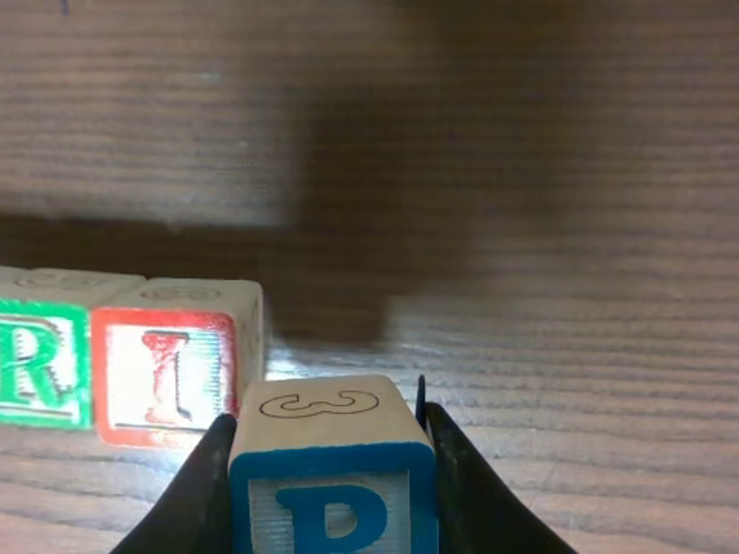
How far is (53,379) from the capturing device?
9.6 centimetres

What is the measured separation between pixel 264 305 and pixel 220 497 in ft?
0.200

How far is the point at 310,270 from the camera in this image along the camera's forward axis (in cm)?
12.4

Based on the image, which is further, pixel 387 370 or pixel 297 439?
pixel 387 370

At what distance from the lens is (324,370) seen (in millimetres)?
129

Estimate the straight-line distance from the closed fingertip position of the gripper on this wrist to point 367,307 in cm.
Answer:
4.3

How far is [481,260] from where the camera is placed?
12.6 centimetres

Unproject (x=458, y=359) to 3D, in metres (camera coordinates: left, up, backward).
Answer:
(-0.022, -0.021, -0.130)

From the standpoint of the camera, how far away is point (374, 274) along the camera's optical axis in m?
0.125

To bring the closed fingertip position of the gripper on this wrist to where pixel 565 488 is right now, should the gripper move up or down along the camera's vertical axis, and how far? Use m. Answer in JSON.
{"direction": "down", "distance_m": 0.022}

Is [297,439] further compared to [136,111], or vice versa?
[136,111]

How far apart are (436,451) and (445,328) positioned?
53 millimetres

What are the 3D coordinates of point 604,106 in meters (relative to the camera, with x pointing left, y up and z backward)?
(-0.054, 0.039, -0.120)

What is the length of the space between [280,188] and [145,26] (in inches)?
1.94

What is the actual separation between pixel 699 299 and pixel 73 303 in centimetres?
14.4

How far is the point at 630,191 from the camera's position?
0.124 m

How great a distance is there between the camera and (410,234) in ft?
0.406

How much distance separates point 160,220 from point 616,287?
4.47 inches

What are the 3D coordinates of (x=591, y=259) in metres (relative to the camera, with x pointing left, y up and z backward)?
(-0.053, 0.004, -0.127)

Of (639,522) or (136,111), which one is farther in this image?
(639,522)

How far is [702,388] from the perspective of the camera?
13.4cm

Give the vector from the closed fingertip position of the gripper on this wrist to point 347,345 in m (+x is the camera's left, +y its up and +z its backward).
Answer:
(-0.004, 0.017, -0.034)

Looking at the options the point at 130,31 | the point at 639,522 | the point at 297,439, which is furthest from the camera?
the point at 639,522

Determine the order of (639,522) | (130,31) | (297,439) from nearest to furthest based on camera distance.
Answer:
(297,439) → (130,31) → (639,522)

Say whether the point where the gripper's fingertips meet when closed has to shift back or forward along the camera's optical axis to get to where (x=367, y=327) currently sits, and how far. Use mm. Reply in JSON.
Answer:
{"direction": "forward", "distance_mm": 33}

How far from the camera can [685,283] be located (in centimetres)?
12.9

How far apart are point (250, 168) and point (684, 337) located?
0.115 meters
